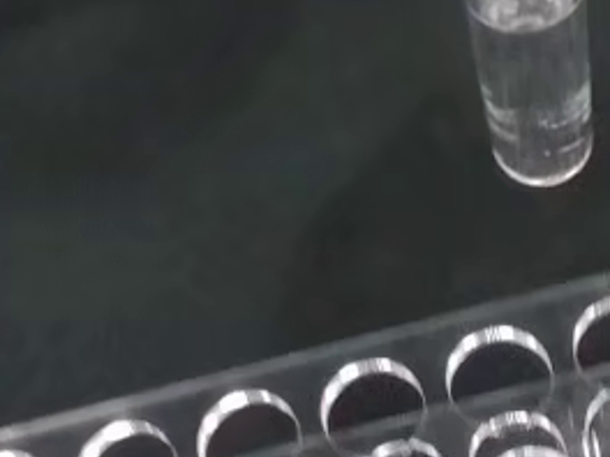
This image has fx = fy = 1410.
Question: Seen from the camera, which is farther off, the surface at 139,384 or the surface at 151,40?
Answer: That's the surface at 151,40.

